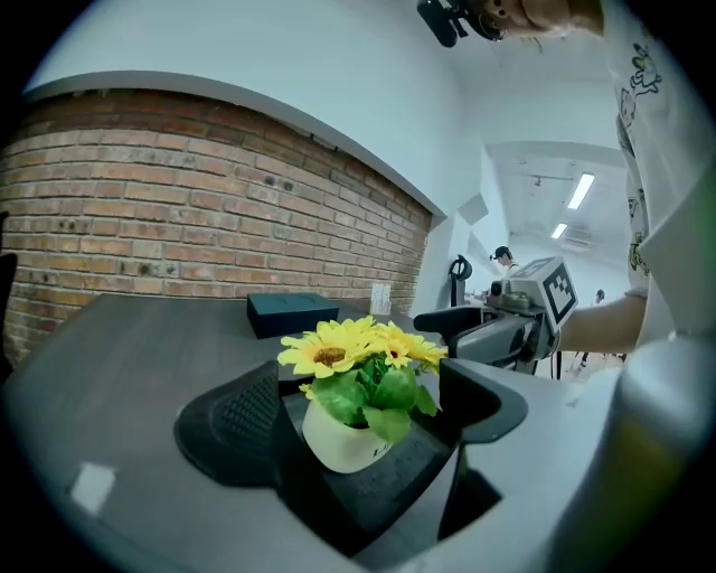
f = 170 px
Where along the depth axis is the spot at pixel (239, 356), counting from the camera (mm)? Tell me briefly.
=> About 283 mm from the camera.
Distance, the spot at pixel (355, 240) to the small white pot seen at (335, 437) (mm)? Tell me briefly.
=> approx 773 mm
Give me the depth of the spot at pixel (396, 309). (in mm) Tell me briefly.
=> I'd estimate 1203 mm.
